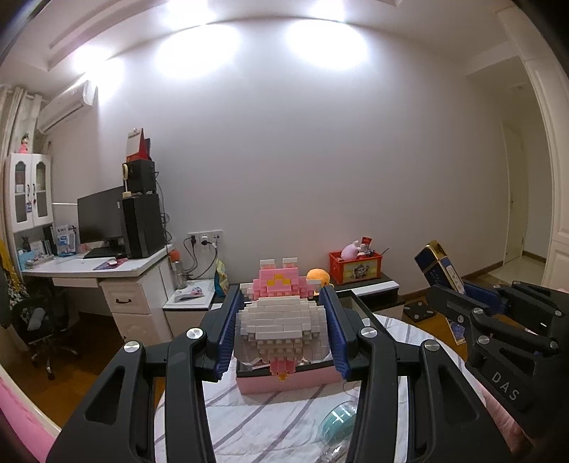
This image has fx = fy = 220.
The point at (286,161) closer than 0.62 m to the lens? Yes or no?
No
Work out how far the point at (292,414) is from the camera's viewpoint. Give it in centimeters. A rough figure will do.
The distance from the camera to the point at (292,414) is 25 cm.
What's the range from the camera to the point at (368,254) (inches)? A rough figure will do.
The point at (368,254) appears at a camera distance of 55 in.
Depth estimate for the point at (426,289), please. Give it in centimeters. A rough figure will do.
The distance between the lens and the point at (426,289) is 168 cm.
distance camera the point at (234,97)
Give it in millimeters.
The point at (234,97) has a depth from the camera of 1278 mm.
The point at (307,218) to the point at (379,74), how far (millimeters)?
The point at (307,218) and the point at (379,74) sit about 1382 mm from each other.
